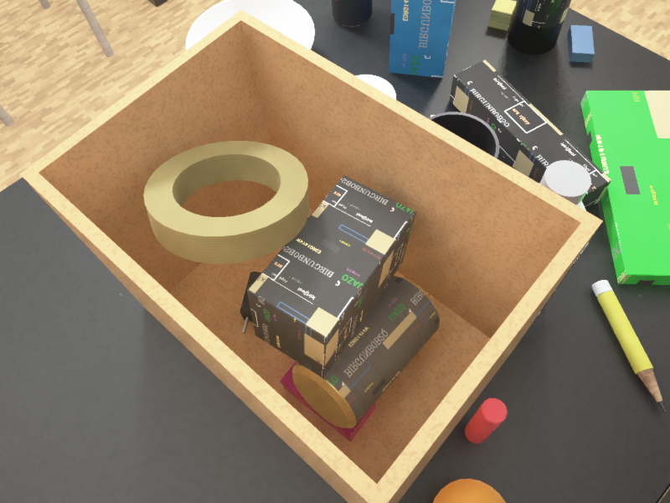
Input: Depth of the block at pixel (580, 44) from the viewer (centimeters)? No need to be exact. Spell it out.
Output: Sixty-seven centimetres.
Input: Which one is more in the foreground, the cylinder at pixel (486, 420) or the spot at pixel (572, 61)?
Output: The cylinder at pixel (486, 420).
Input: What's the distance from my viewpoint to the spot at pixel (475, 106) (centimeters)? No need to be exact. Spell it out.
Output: Sixty-one centimetres.
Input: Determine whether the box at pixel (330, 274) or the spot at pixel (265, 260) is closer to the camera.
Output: The box at pixel (330, 274).
